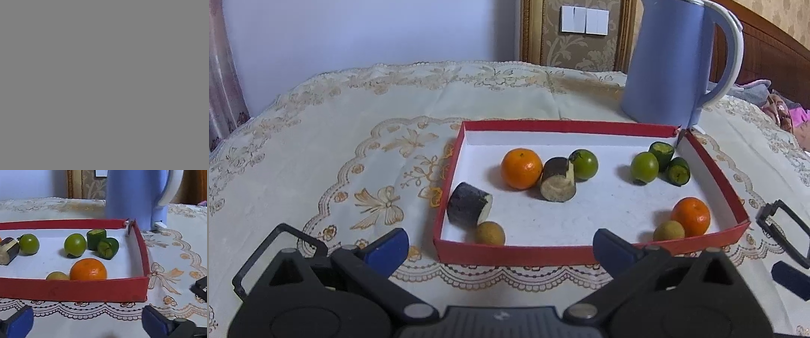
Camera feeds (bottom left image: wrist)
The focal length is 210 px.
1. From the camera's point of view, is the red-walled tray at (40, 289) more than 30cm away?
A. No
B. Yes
A
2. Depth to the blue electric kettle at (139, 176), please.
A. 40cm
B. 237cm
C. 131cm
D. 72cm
A
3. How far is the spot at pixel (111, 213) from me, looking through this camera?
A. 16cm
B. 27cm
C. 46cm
C
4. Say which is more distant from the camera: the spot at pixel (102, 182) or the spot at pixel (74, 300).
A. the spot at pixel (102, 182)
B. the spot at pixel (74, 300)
A
